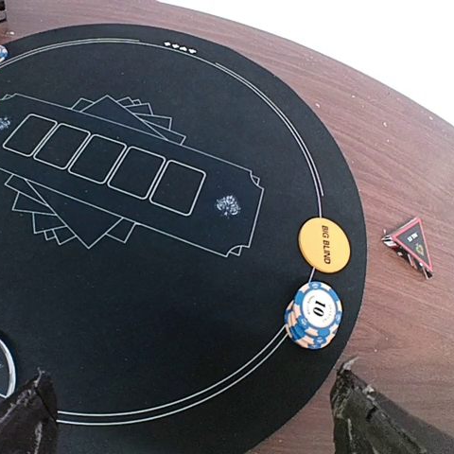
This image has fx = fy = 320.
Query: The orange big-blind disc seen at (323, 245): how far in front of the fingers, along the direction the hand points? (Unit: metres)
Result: Approximately 0.156 metres.
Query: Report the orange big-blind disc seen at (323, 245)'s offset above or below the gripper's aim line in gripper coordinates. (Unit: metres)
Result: Down 0.027 metres.
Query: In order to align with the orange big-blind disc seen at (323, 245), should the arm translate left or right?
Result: Right.
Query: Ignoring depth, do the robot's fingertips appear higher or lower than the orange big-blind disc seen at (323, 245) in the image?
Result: Lower.
